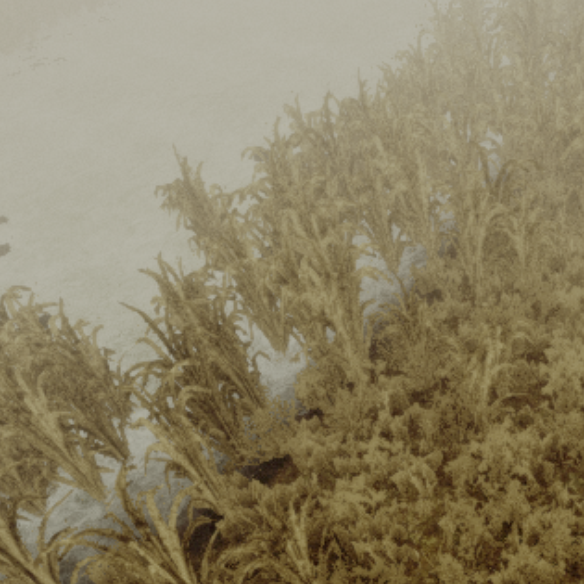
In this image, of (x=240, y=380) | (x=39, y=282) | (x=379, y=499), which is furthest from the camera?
(x=39, y=282)

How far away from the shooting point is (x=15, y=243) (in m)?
13.0

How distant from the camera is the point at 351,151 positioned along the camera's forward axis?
9956 millimetres

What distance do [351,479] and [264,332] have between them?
2399 mm

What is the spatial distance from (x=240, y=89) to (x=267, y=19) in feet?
21.7

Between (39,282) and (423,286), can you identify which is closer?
(423,286)

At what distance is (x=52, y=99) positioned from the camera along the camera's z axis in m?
20.6

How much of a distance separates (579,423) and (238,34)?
805 inches

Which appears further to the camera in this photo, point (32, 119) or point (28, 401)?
point (32, 119)

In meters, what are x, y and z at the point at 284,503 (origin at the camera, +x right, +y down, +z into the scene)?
(-0.05, 2.01, 5.49)

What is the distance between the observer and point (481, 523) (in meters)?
4.45

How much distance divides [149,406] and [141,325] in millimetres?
4692

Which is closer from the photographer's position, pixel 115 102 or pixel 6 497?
pixel 6 497

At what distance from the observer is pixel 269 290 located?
6.91m

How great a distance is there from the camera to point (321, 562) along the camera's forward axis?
4312 millimetres

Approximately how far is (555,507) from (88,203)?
1175 centimetres

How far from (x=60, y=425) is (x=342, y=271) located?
3.09 meters

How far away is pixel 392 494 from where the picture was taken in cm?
527

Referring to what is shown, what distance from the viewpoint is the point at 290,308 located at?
18.9ft

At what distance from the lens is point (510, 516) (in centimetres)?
464

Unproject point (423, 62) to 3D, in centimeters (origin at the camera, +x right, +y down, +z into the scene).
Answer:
(250, -414, 1124)

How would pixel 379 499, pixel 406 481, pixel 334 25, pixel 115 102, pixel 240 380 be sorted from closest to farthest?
1. pixel 379 499
2. pixel 406 481
3. pixel 240 380
4. pixel 115 102
5. pixel 334 25

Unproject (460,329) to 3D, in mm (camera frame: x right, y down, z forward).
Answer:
(1905, 425, 6418)
